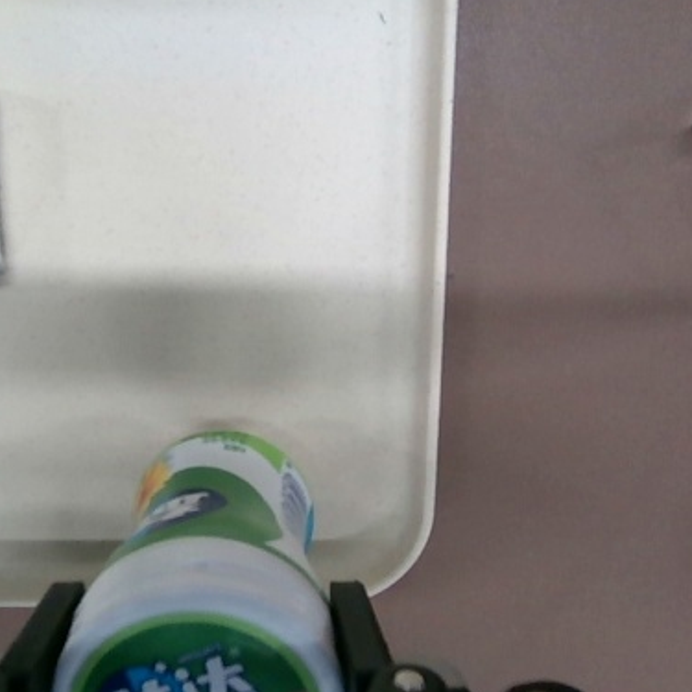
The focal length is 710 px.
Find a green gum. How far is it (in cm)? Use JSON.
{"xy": [205, 661], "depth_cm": 12.4}
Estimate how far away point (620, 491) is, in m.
0.24
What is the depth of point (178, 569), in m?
0.13
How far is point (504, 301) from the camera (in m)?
0.22
